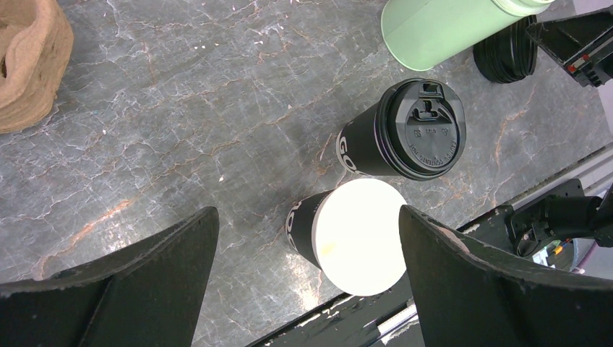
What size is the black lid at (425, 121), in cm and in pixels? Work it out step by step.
Actual size ≈ 8.1 cm
Opposite edges: (419, 81), (434, 176)
Size in pixels = √((434 - 419)² + (176 - 81)²) = 96 px
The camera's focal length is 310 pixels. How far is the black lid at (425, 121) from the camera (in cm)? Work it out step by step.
Depth = focal length · actual size / size in pixels = 310 · 8.1 / 96 = 26.2 cm
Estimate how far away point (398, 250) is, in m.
0.247
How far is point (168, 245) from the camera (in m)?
0.096
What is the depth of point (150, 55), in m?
0.289
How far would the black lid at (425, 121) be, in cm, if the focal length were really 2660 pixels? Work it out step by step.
Depth = focal length · actual size / size in pixels = 2660 · 8.1 / 96 = 224.4 cm
